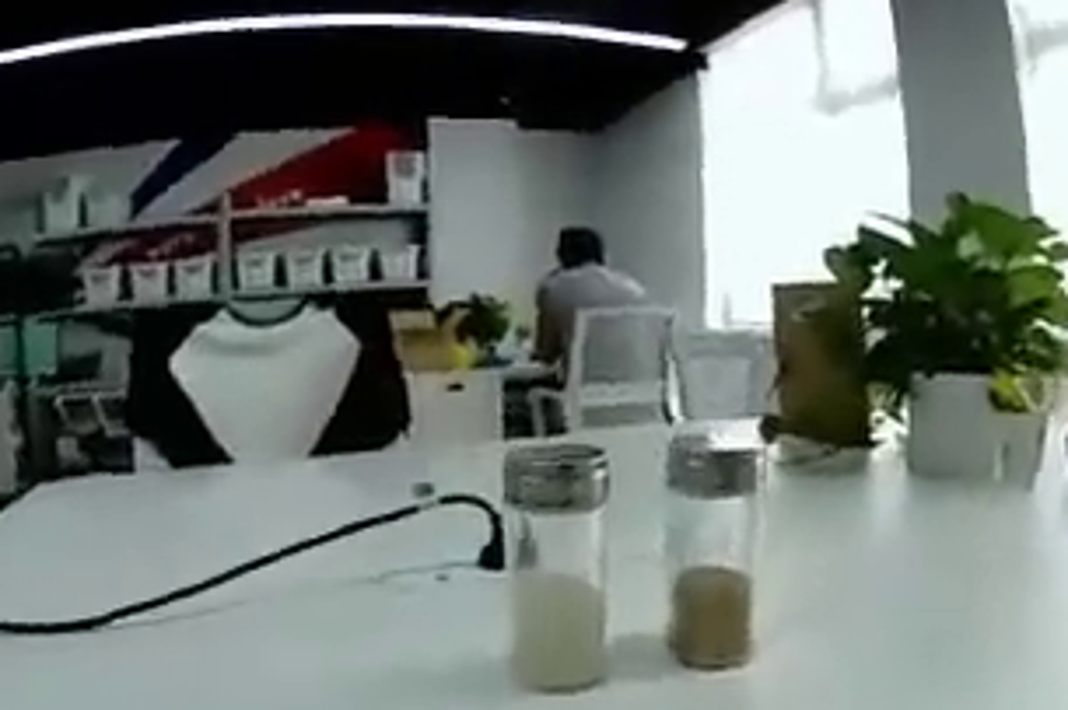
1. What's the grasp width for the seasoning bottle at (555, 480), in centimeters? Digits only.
4.5
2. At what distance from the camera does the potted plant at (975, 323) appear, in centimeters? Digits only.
77.5
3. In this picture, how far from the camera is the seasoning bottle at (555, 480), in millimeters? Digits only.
350
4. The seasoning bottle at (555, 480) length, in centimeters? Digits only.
12.6
